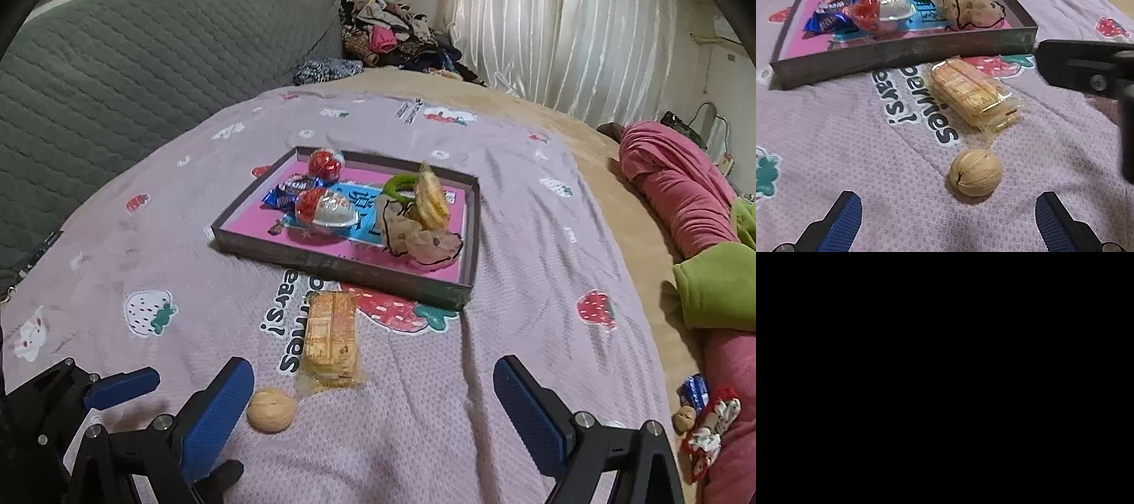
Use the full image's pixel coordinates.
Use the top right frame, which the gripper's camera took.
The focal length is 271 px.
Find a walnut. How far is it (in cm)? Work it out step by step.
Position in the image: (975, 172)
Opposite edges: (948, 173), (1002, 173)
Span in the image = 1002 - 948 = 54 px
Real span: about 3.6 cm
Depth = focal length * real span / span in the image = 271 * 3.6 / 54 = 18.1 cm
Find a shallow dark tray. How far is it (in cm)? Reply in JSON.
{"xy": [907, 51], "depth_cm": 27.2}
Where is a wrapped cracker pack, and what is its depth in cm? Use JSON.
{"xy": [974, 98], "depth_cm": 20.9}
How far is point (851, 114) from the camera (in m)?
0.23
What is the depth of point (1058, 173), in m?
0.19
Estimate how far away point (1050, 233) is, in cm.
9.8
